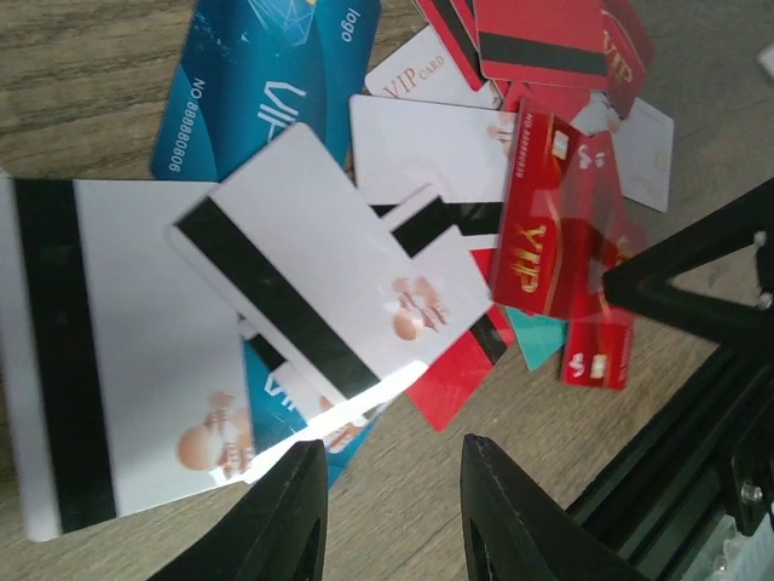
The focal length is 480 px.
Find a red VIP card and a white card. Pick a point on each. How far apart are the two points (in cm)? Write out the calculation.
Red VIP card: at (549, 41), depth ≈ 20.9 cm
White card: at (420, 72), depth ≈ 17.1 cm
Gap in the image plane ≈ 6.8 cm
Depth gap = 20.9 − 17.1 = 3.8 cm
Total distance = √(gap in the image plane² + depth gap²) = √(6.8² + 3.8²) = 7.8 cm
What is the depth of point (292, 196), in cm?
14.5
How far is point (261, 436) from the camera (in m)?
0.14
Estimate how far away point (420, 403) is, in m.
0.17
